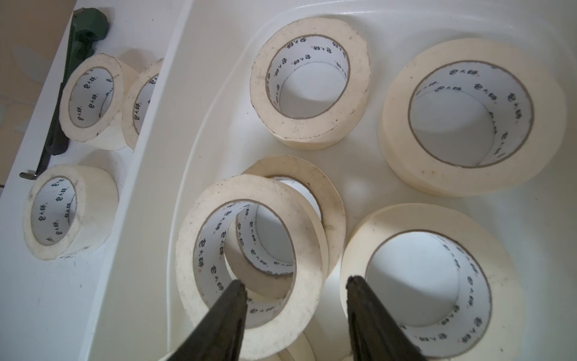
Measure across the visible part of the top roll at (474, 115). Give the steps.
Physical size ≈ 11.9 cm
Edges: (456, 196), (491, 40)
Size in pixels = √((491 - 456)² + (196 - 40)²) = 160 px
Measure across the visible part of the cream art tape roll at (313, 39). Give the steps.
Physical size ≈ 11.6 cm
Edges: (251, 76), (368, 89)
Size in pixels = √((368 - 251)² + (89 - 76)²) = 118 px
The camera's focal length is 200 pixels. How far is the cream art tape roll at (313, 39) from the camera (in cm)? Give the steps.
Distance from the camera = focal length · physical size / size in pixels = 200 · 11.6 / 118 = 19.7 cm
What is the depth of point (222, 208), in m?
0.155
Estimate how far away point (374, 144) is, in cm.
20.4
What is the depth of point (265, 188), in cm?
14.6
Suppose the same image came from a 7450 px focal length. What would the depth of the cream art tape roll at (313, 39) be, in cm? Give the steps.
Distance from the camera = focal length · physical size / size in pixels = 7450 · 11.6 / 118 = 732.4 cm
